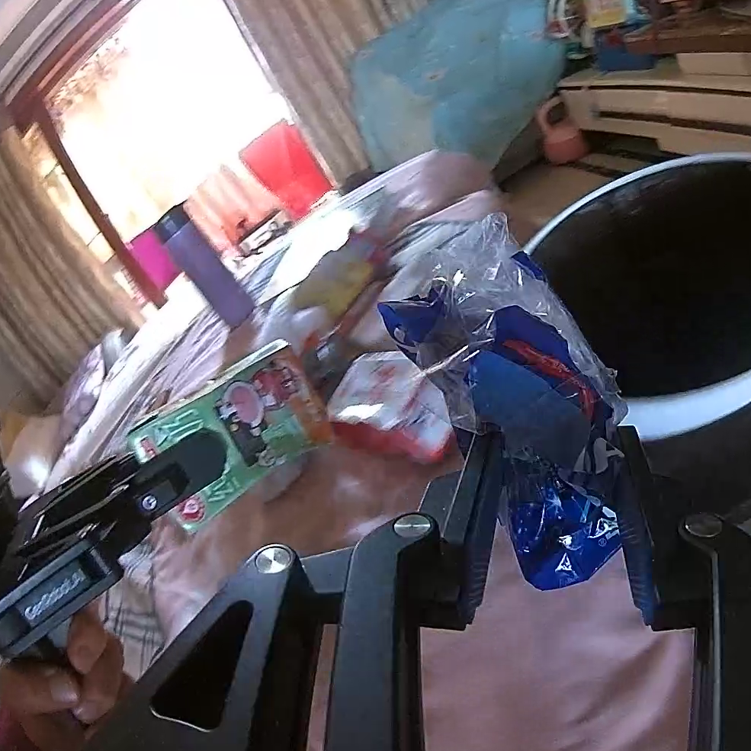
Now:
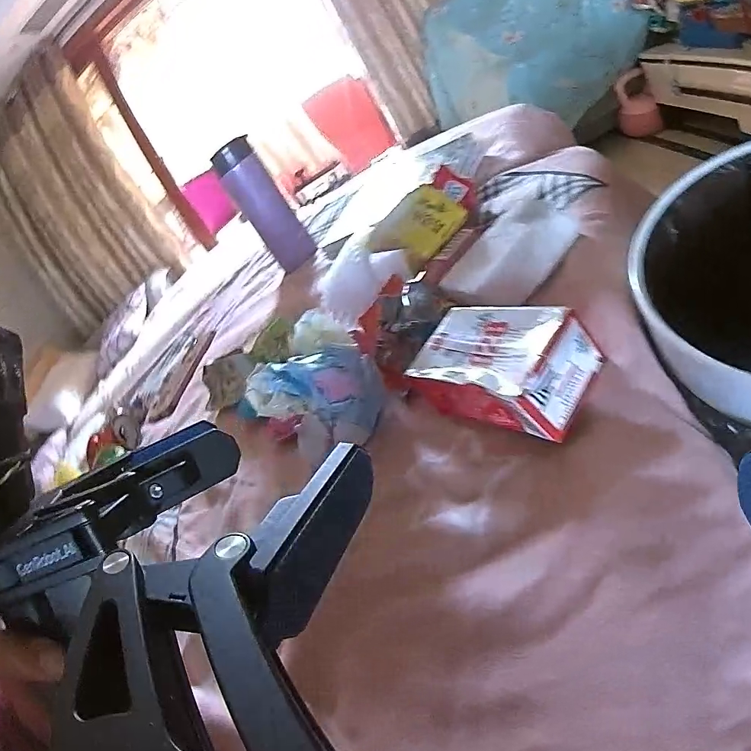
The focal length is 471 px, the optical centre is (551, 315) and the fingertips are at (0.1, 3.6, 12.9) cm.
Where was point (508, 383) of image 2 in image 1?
[390, 419]
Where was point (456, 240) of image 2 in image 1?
[364, 295]
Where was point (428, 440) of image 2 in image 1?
[344, 471]
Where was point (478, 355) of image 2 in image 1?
[372, 398]
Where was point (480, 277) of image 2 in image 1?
[380, 328]
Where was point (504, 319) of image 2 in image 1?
[393, 364]
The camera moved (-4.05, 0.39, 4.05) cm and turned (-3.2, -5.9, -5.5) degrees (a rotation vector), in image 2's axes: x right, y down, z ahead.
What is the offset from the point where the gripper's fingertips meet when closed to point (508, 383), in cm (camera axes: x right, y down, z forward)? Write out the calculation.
Same point in image 1: (390, 419)
Lens distortion: too large to triangulate
Estimated depth ≈ 17.7 cm
Right of the camera = (x - centre x) * depth / focal length = (508 - 551) * 17.7 / 471 = -1.6 cm
Down from the camera = (y - centre y) * depth / focal length = (383 - 315) * 17.7 / 471 = 2.6 cm
Offset = (right, down, depth) - fingertips = (-1.6, 2.6, 17.7) - (0.1, 3.6, 12.9) = (-1.7, -1.0, 4.8) cm
Would the fingertips close on that exact spot? no
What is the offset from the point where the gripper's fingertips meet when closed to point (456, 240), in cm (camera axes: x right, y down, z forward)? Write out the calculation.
Same point in image 1: (364, 295)
Lens distortion: too large to triangulate
Estimated depth ≈ 32.5 cm
Right of the camera ≈ -6.7 cm
Down from the camera ≈ -5.3 cm
Offset = (right, down, depth) - fingertips = (-6.7, -5.3, 32.5) - (0.1, 3.6, 12.9) = (-6.8, -8.9, 19.6) cm
Would the fingertips close on that exact spot? no
